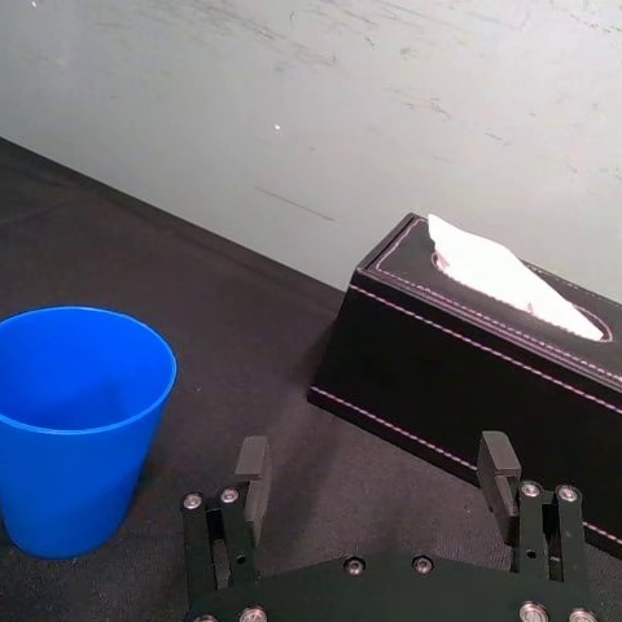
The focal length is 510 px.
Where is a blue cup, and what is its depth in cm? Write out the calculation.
Position in the image: (69, 385)
Edges: (51, 309), (115, 529)
Size in the image = √((115 - 51)² + (529 - 309)²) = 229 px
Physical size ≈ 8.9 cm
Depth = focal length × physical size / size in the image = 510 × 8.9 / 229 = 19.8 cm
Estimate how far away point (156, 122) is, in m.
0.724
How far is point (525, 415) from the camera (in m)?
0.265
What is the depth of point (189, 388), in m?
0.293
